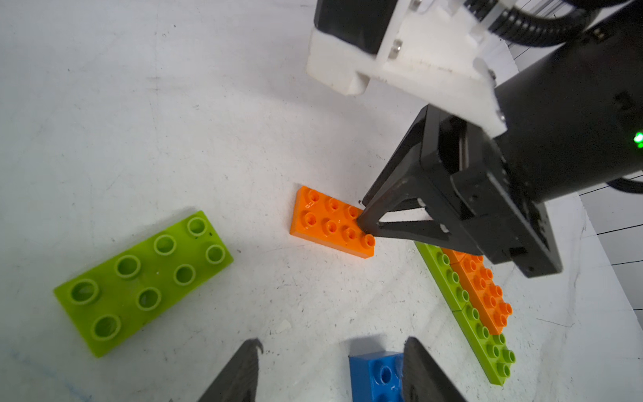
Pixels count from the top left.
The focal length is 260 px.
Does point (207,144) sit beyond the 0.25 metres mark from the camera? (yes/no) No.
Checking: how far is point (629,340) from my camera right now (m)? Roughly 0.42 metres from the viewpoint.
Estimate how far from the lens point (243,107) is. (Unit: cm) 19 centimetres, roughly.
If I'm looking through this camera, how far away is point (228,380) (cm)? 7 centimetres or so.
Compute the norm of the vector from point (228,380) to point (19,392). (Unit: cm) 9 centimetres or so.
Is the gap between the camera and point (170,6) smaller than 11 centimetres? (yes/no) No.
